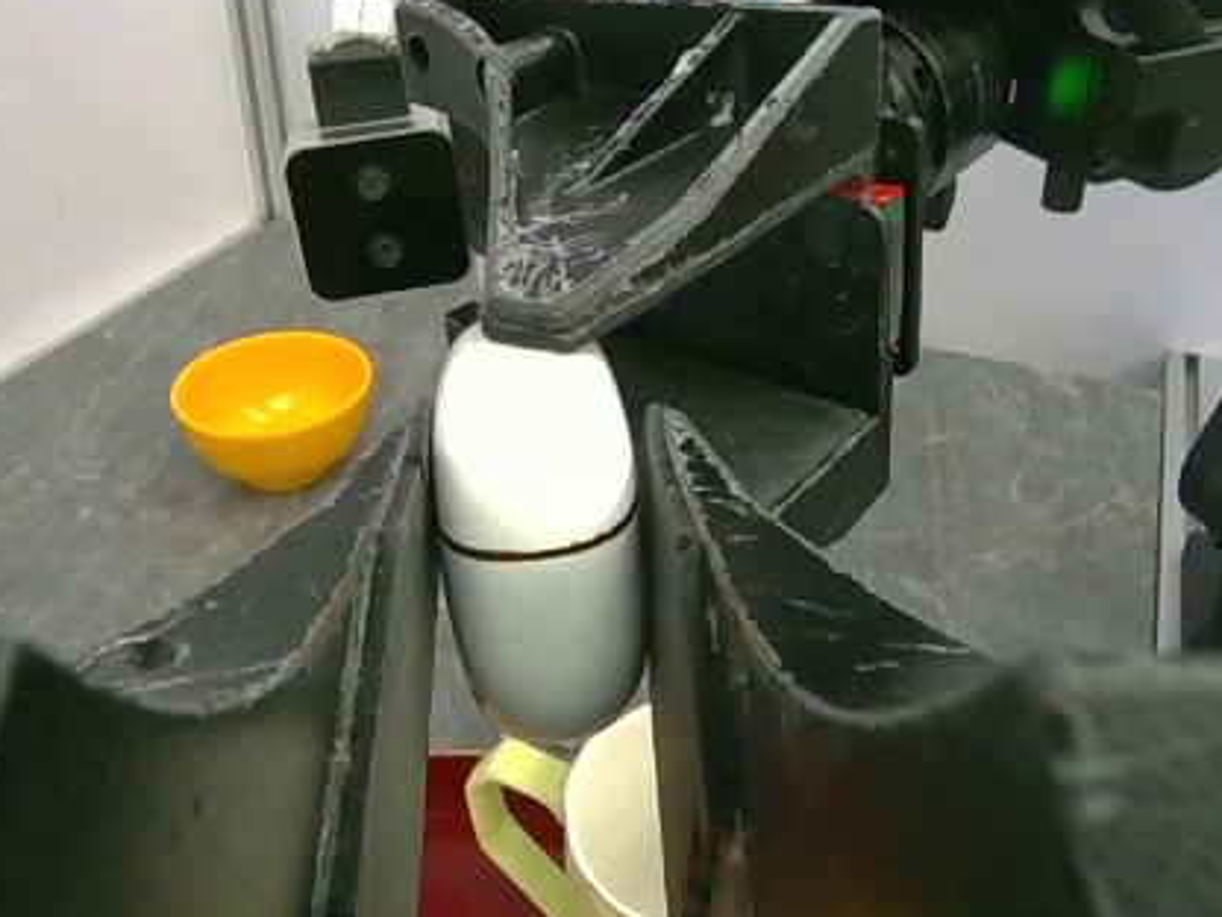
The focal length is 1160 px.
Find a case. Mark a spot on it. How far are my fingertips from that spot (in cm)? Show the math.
Where the fingertips would meet: at (550, 439), depth: about 14.9 cm
Case: at (533, 527), depth: about 12.0 cm
Forward = object depth - fingertip depth = 12.0 - 14.9 = -2.9 cm
Right of the fingertips: about -0.1 cm
Down from the fingertips: about 0.6 cm
Distance = sqrt(forward^2 + right^2 + down^2) = sqrt((-2.9)^2 + (-0.1)^2 + 0.6^2) = 3.0 cm
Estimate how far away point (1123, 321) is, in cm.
76.9
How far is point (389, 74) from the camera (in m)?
0.27
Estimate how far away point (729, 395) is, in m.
0.21
